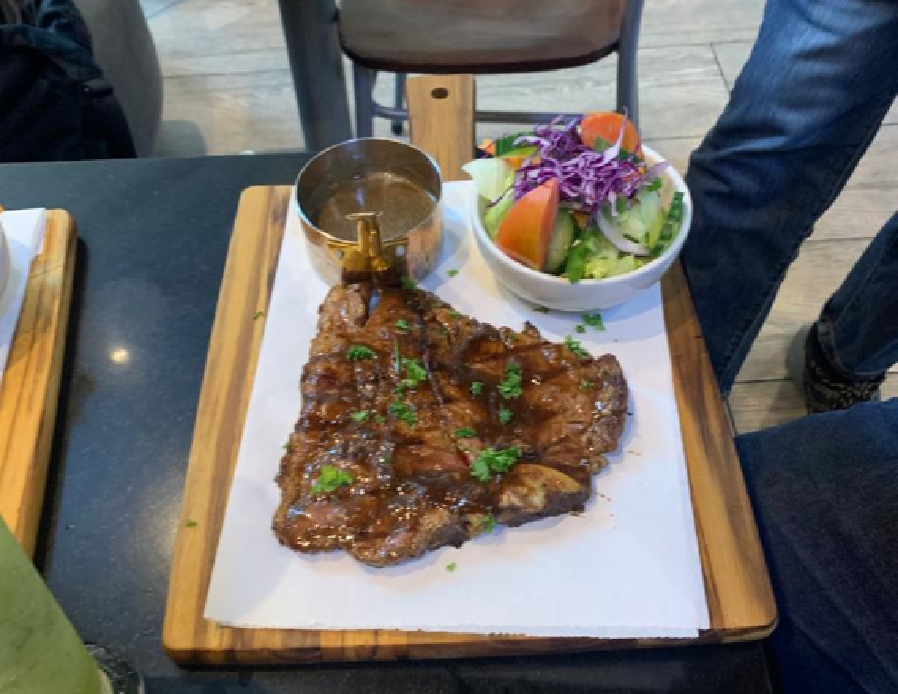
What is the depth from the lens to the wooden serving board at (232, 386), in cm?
37.3
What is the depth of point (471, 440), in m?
0.38
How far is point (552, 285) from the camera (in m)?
0.42
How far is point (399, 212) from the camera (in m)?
0.46
